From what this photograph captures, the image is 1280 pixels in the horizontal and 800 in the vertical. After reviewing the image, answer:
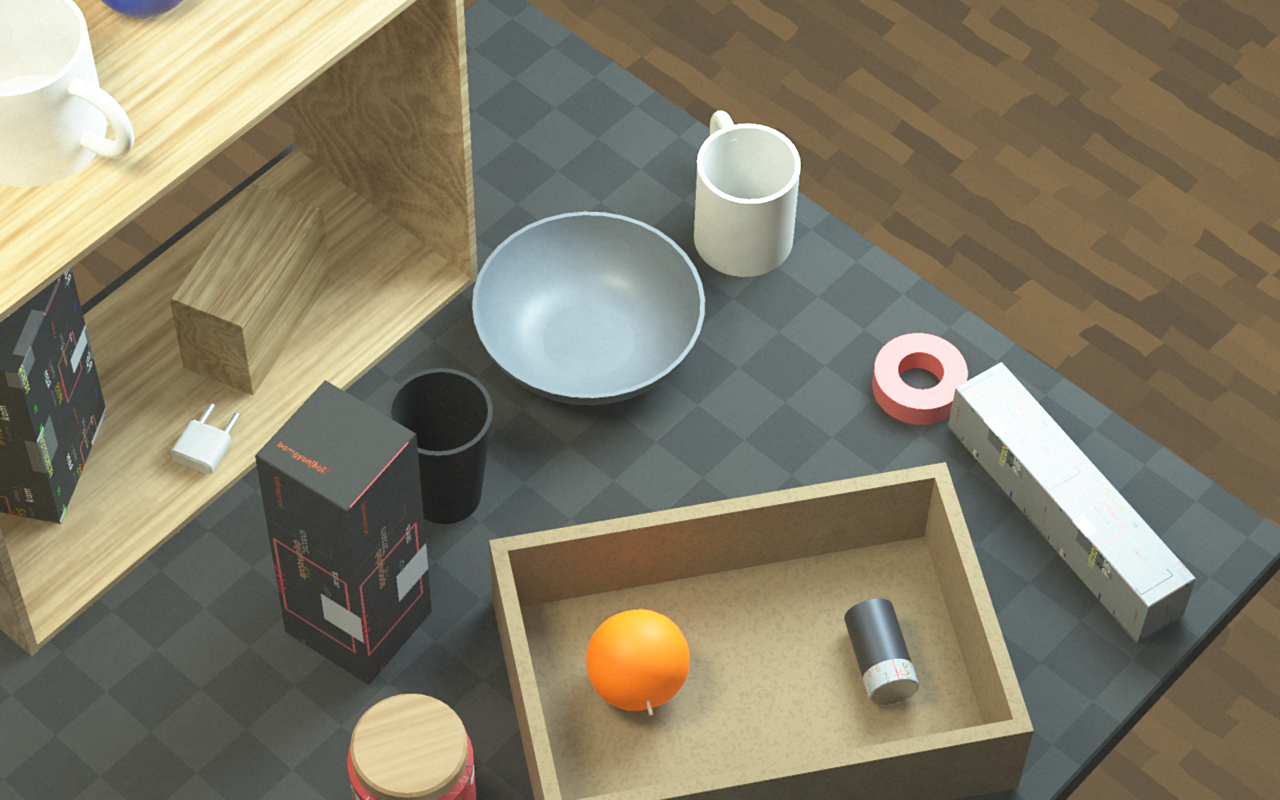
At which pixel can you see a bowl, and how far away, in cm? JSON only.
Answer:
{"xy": [588, 307], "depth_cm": 199.8}

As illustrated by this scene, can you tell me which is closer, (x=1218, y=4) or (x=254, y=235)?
(x=254, y=235)

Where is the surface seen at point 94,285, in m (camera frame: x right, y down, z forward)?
(-0.551, -0.116, 2.872)

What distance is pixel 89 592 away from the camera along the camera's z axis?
185.6 cm

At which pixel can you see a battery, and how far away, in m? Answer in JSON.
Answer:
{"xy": [881, 652], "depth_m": 1.806}

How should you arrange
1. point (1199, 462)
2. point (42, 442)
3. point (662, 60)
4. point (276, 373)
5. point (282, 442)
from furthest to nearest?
point (662, 60) → point (1199, 462) → point (276, 373) → point (42, 442) → point (282, 442)

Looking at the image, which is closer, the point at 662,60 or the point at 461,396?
the point at 461,396

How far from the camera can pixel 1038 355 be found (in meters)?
2.840

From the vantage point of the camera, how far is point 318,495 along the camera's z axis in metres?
1.665

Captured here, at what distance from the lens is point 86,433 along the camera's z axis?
74.91 inches

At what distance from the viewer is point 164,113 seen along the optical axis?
167.5 centimetres

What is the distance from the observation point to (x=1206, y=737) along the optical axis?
8.516ft

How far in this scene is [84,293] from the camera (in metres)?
2.866

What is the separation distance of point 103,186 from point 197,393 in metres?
0.327

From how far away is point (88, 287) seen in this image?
113.02 inches

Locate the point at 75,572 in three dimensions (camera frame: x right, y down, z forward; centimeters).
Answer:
(-37.0, 11.3, 186.5)

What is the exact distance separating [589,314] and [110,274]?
1020 millimetres

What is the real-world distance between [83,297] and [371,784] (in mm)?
1293

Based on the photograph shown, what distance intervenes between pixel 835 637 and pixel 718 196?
1.058ft
